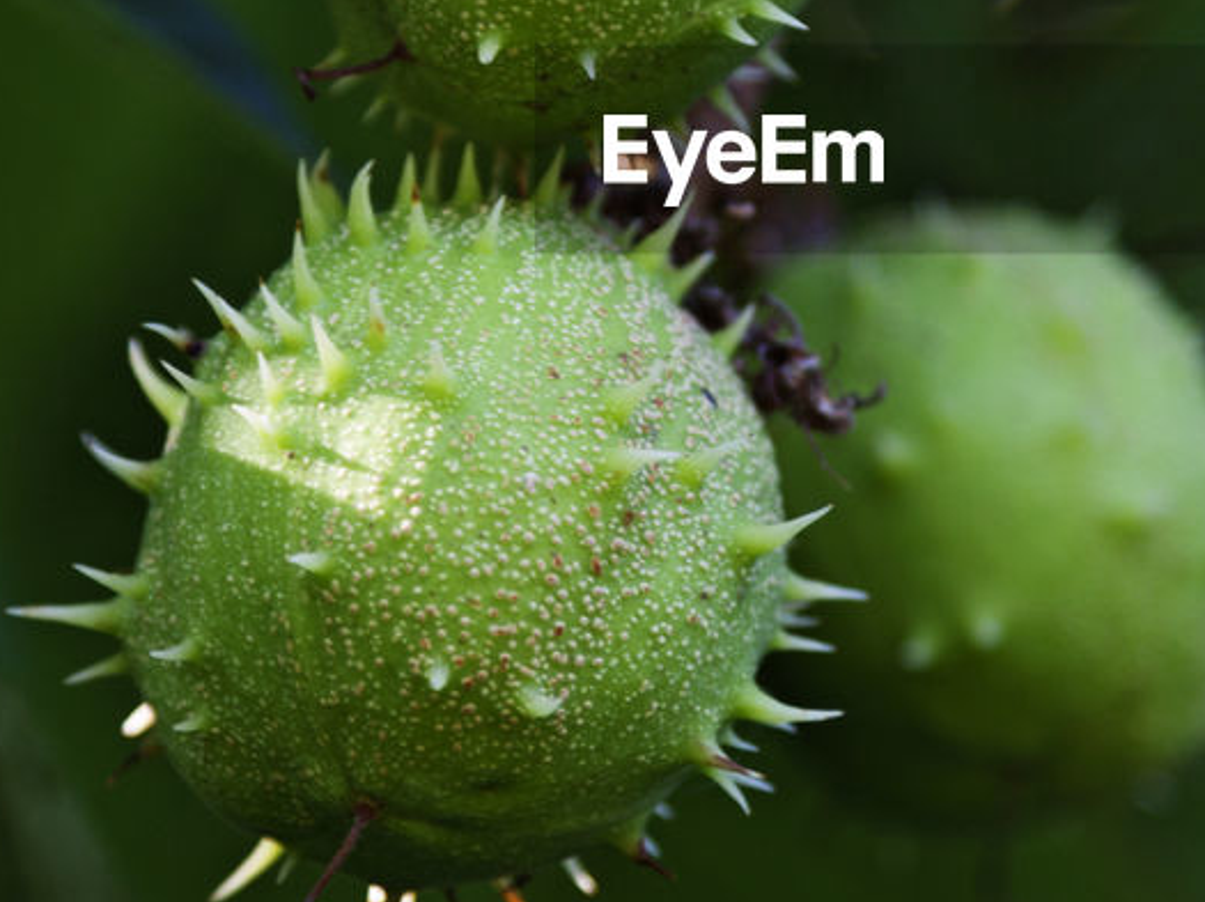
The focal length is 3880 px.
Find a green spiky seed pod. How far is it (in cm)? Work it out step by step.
Pixel: (453, 547)
Edges: (317, 859), (595, 223)
Apparent size = √((595 − 317)² + (859 − 223)²) = 694 px
Physical size ≈ 4.5 cm
Distance from the camera = focal length × physical size / apparent size = 3880 × 4.5 / 694 = 25.2 cm
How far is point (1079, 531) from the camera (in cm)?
31.6
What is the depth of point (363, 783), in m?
0.251
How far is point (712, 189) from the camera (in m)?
0.279
